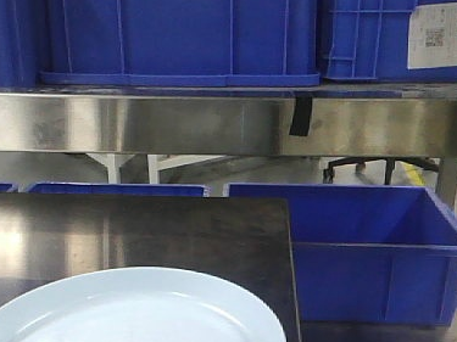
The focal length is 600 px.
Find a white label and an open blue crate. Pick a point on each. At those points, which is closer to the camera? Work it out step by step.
White label: at (450, 33), depth ≈ 73.0 cm
Open blue crate: at (379, 252), depth ≈ 109.7 cm
Comparison: 73.0 < 109.7
Closer: white label
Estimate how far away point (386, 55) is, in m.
0.741
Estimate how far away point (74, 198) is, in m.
0.620
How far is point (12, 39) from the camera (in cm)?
67.0
